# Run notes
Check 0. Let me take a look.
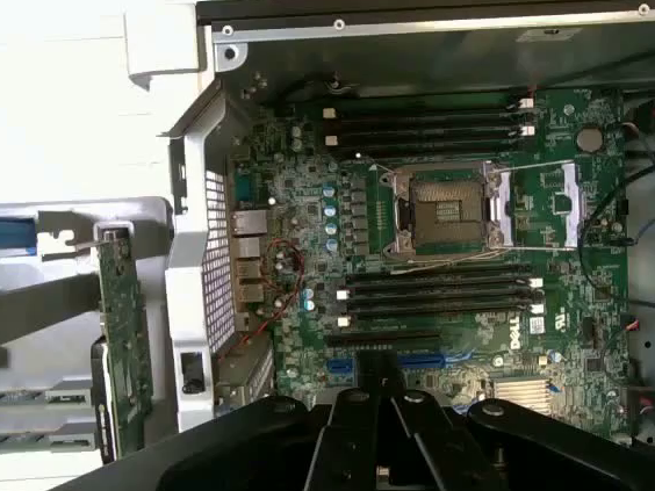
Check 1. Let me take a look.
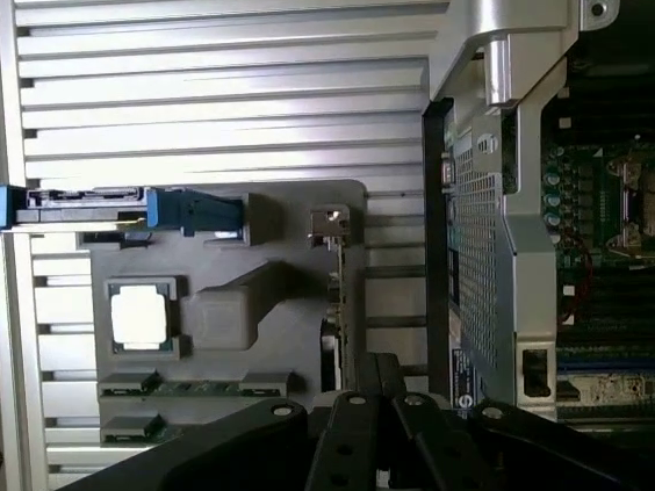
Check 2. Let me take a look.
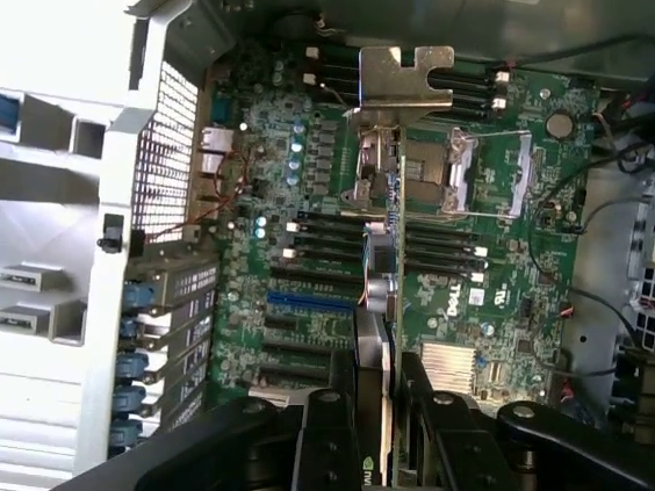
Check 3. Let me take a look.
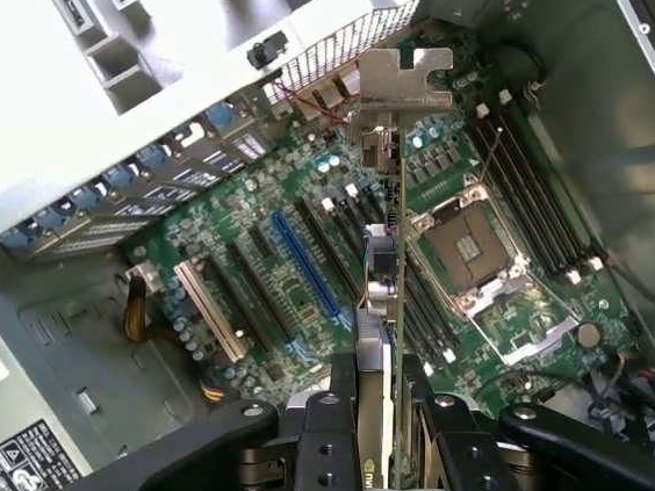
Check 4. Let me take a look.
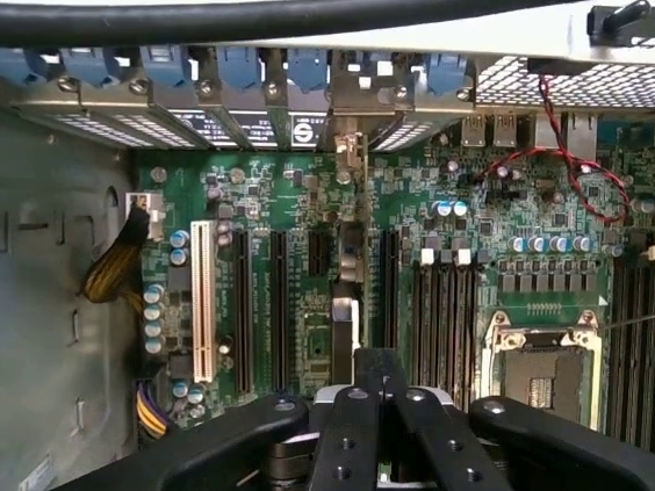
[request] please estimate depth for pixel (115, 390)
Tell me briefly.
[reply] Roughly 236 millimetres from the viewpoint.
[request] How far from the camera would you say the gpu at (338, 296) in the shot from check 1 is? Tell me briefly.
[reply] Roughly 281 millimetres.
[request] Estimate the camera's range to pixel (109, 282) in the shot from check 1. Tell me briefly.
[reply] Approximately 356 millimetres.
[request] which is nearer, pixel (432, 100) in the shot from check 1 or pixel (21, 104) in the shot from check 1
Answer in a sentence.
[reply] I'd say pixel (432, 100) in the shot from check 1.
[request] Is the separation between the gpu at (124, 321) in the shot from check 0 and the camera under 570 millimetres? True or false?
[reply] true
